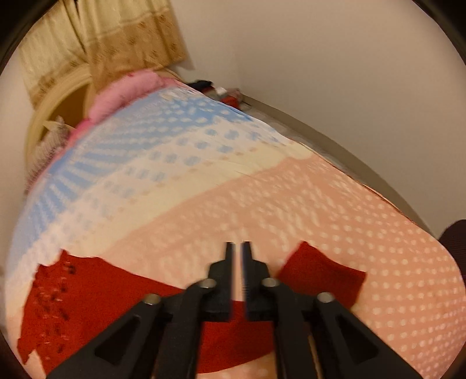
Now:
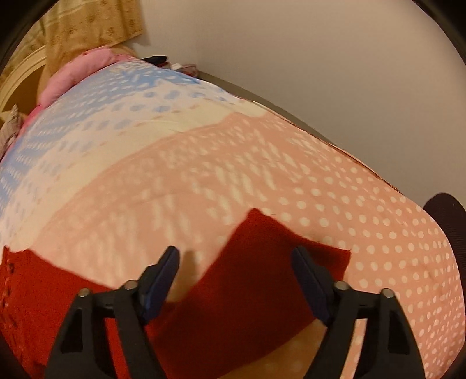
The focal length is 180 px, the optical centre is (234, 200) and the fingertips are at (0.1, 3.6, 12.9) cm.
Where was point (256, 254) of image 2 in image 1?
[303, 271]
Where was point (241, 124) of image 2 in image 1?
[293, 168]
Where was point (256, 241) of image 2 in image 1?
[304, 263]
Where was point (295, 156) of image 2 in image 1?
[334, 198]
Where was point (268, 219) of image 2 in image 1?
[312, 248]
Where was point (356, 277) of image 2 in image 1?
[370, 293]
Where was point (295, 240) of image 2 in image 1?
[329, 264]
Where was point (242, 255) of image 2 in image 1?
[294, 272]
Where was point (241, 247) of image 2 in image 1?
[291, 267]
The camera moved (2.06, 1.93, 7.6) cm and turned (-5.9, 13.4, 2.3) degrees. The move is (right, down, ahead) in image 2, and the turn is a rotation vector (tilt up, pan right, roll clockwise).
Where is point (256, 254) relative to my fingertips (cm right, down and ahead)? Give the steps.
In image 1: (303, 271)
Lens distortion: too large to triangulate
Estimated depth ≈ 13.7 cm
Right of the camera = (x − centre x) × depth ÷ focal length = (256 − 234) × 13.7 ÷ 180 = 1.7 cm
Down from the camera = (y − centre y) × depth ÷ focal length = (254 − 200) × 13.7 ÷ 180 = 4.1 cm
From the fingertips = (right, down, depth) − fingertips = (1.7, 4.1, 13.7) − (0.1, 3.6, 12.9) = (1.6, 0.5, 0.8) cm
Between the fingers? maybe
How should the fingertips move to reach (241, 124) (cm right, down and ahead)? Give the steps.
In image 1: (293, 168)
Lens distortion: too large to triangulate
Estimated depth ≈ 25.5 cm
Right of the camera ≈ 1.0 cm
Down from the camera ≈ -11.6 cm
From the fingertips = (right, down, depth) − fingertips = (1.0, -11.6, 25.5) − (0.1, 3.6, 12.9) = (0.9, -15.2, 12.6) cm
Between the fingers? no
